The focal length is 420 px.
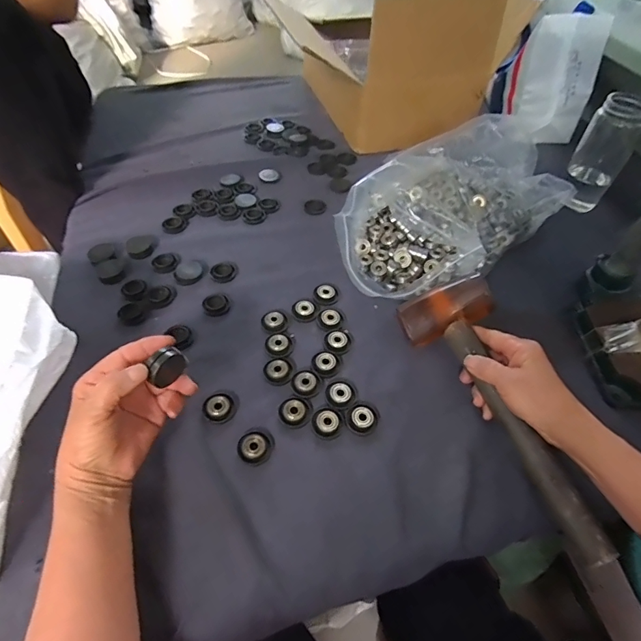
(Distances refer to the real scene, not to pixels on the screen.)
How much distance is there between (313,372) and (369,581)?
0.660ft

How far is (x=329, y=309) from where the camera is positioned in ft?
1.698

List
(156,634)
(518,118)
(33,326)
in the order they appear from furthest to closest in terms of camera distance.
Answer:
(518,118), (33,326), (156,634)

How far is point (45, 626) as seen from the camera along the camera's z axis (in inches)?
10.79

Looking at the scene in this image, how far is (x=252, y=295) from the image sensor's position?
1.759ft

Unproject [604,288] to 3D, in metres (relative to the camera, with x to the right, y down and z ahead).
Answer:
(0.360, -0.041, 0.535)

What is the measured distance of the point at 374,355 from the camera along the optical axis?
1.608ft

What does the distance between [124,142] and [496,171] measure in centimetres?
67.8

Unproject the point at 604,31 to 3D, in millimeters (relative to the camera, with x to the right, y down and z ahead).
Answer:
(456, -464, 678)

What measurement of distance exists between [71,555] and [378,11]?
76.2 cm

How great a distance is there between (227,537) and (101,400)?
15.4cm

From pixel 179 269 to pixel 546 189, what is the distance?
57.5cm

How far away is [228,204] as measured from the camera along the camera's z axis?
658 millimetres

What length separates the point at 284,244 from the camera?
606mm

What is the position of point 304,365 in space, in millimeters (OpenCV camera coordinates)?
(-18, 50, 471)

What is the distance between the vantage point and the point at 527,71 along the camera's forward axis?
2.505 ft

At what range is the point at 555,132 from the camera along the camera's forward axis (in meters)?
0.802

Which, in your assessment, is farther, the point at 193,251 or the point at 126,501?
the point at 193,251

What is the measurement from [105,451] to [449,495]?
0.980 feet

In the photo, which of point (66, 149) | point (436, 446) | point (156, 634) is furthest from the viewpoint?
point (66, 149)

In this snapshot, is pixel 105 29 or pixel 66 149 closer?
pixel 66 149

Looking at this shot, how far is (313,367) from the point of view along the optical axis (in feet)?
1.536

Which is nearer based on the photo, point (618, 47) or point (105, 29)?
point (618, 47)
